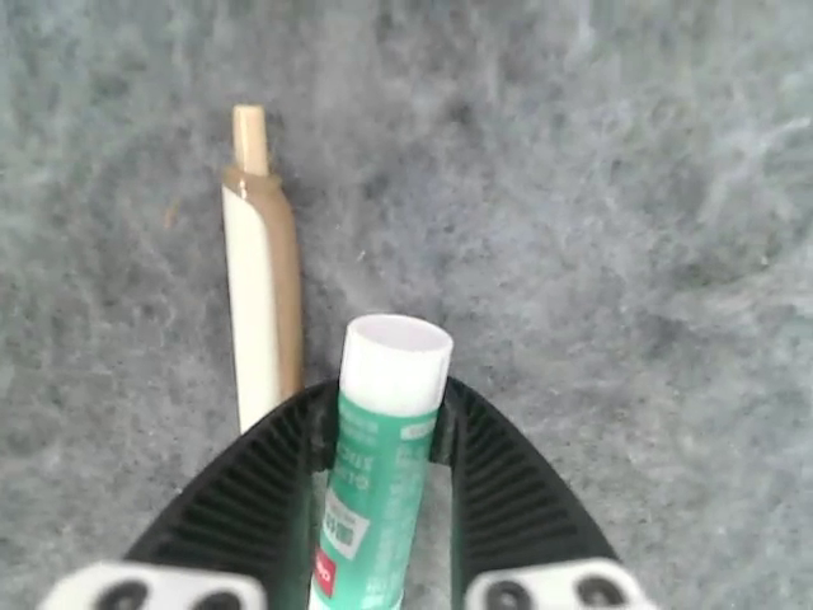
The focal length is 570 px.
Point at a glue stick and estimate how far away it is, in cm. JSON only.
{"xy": [382, 491], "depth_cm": 11.6}
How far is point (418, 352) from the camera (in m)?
0.108
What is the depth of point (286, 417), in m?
0.113
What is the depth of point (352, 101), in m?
0.109
